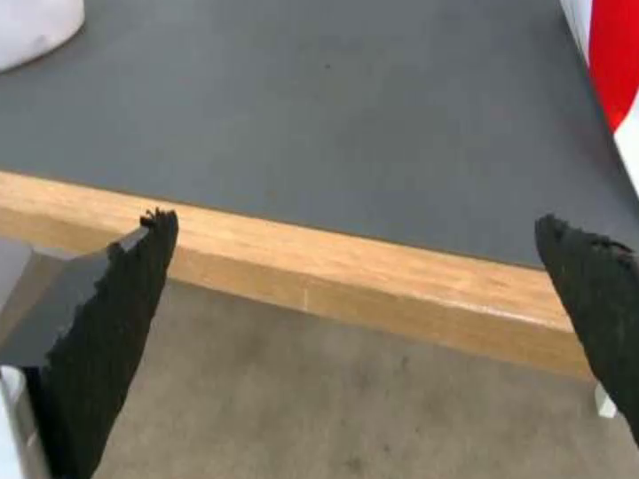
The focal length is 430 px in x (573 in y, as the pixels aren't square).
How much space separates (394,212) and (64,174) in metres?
0.20

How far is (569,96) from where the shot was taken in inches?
10.65

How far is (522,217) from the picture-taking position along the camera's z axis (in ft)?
0.66

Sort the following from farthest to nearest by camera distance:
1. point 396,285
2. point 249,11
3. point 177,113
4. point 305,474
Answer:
point 305,474, point 249,11, point 177,113, point 396,285

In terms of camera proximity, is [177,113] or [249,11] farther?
[249,11]

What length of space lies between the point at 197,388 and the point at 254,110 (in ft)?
3.13

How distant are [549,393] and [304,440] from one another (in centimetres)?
61.4

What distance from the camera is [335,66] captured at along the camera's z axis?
1.075ft

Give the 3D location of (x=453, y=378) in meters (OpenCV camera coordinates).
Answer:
(0.347, 0.270, 1.115)

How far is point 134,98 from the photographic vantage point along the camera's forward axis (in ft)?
1.06

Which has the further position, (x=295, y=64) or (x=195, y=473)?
(x=195, y=473)

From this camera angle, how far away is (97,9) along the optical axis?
1.590ft

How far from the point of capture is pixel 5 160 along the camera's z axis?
0.29 metres

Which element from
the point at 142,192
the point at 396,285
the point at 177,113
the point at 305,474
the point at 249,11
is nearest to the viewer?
the point at 396,285

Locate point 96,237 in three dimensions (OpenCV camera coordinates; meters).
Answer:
(-0.119, -0.001, 0.232)

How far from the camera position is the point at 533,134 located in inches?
9.65

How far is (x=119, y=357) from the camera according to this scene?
3.69 inches

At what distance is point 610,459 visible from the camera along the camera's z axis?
0.97 m

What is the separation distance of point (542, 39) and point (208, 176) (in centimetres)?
26.8

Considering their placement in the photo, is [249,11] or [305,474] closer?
[249,11]

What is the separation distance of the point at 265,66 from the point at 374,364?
90.8 centimetres

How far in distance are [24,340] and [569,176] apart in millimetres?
232

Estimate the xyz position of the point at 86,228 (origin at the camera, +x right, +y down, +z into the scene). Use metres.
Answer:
(-0.125, -0.004, 0.233)
